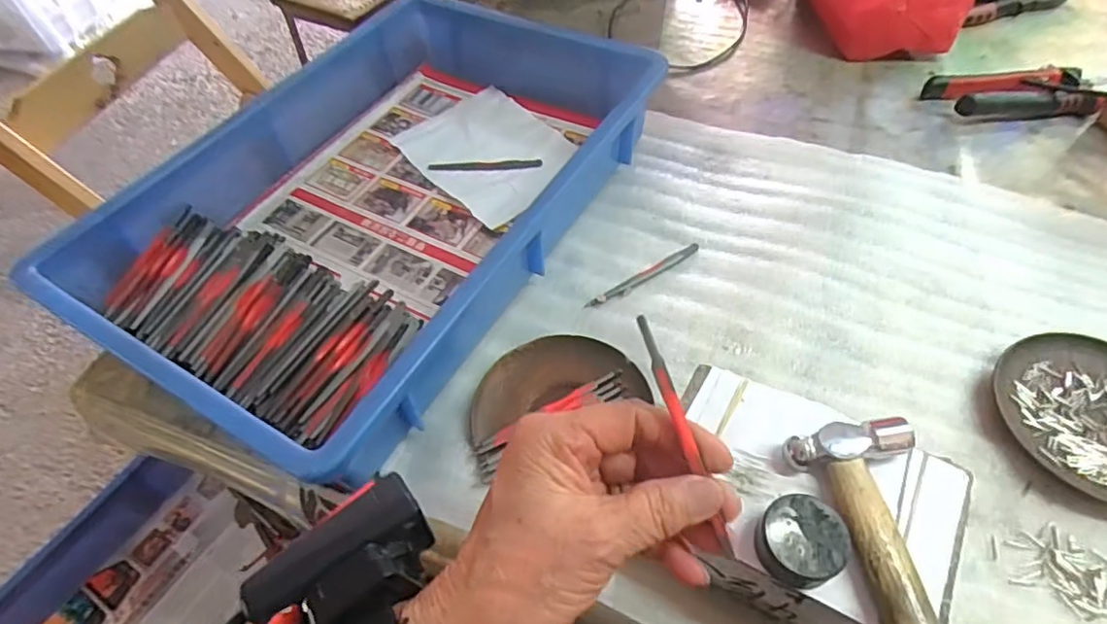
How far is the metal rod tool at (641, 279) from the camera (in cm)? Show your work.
Edge pixels: (585, 308), (699, 244)
True span parallel to the image plane ~ 10.0 cm
Span in the image = sqrt((699 - 585)**2 + (308 - 244)**2) = 131 px
Focal length ~ 600 px
Distance from the camera = focal length * true span / span in the image = 600 * 10.0 / 131 = 45.8 cm
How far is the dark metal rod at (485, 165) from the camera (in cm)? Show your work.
Edge pixels: (428, 169), (542, 163)
True span parallel to the image plane ~ 10.5 cm
Span in the image = sqrt((542 - 428)**2 + (169 - 163)**2) = 114 px
Distance from the camera = focal length * true span / span in the image = 600 * 10.5 / 114 = 55.3 cm
